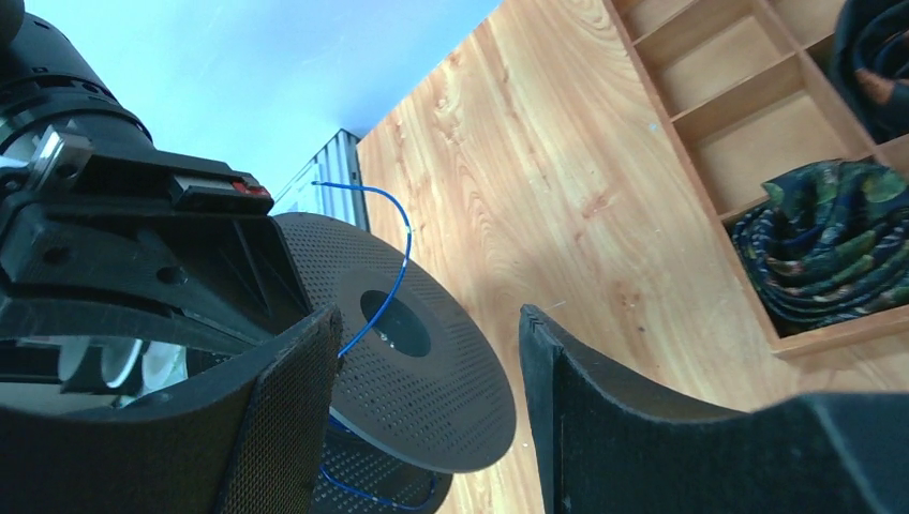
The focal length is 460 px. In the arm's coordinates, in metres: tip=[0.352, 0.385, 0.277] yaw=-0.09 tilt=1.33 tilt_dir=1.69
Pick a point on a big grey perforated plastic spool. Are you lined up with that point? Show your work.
Big grey perforated plastic spool: pixel (427, 406)
Spot straight below the gripper: (668, 384)
Gap right in the picture ≈ -0.072 m
Gap up in the picture ≈ -0.022 m
Picture right, in the arm's axes = (cos(yaw), sin(yaw)) = (cos(-0.09), sin(-0.09)) = (0.996, -0.090)
Picture up, in the arm's axes = (-sin(yaw), cos(yaw)) = (0.090, 0.996)
Move = gap right × picture right + gap up × picture up = -0.072 × (0.996, -0.090) + (-0.022) × (0.090, 0.996) = (-0.074, -0.015) m
New position = tip + move = (0.352, 0.385) + (-0.074, -0.015) = (0.278, 0.370) m
Length of the move = √((-0.074)² + (-0.015)²) = 0.076 m
Lined up (within 0.02 m)? 0.076 ≥ 0.02, so no
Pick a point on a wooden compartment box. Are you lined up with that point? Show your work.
Wooden compartment box: pixel (730, 56)
Spot straight below the gripper: (668, 384)
Gap right in the picture ≈ 0.091 m
Gap up in the picture ≈ 0.245 m
Picture right, in the arm's axes = (cos(yaw), sin(yaw)) = (cos(-0.09), sin(-0.09)) = (0.996, -0.090)
Picture up, in the arm's axes = (-sin(yaw), cos(yaw)) = (0.090, 0.996)
Move = gap right × picture right + gap up × picture up = 0.091 × (0.996, -0.090) + 0.245 × (0.090, 0.996) = (0.113, 0.236) m
New position = tip + move = (0.352, 0.385) + (0.113, 0.236) = (0.465, 0.621) m
Length of the move = √(0.113² + 0.236²) = 0.262 m
Lined up (within 0.02 m)? 0.262 ≥ 0.02, so no
